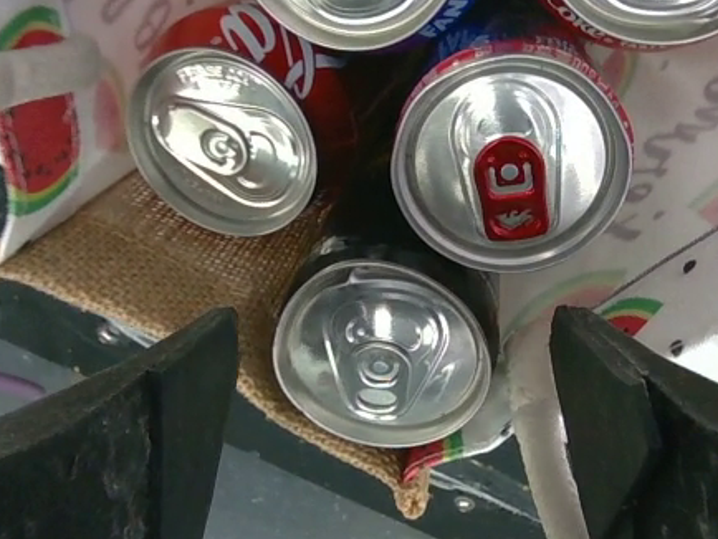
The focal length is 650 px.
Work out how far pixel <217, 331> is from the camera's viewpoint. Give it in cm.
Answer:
Looks like 13.5 cm.
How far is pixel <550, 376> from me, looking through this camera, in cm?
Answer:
Around 15.6 cm.
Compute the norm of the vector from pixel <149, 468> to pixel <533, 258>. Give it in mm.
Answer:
The distance is about 89 mm.
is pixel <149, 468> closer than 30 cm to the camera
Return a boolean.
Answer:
True
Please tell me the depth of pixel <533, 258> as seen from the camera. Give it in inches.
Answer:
Estimated at 5.7 in.
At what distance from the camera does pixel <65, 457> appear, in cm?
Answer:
Its depth is about 7.9 cm.
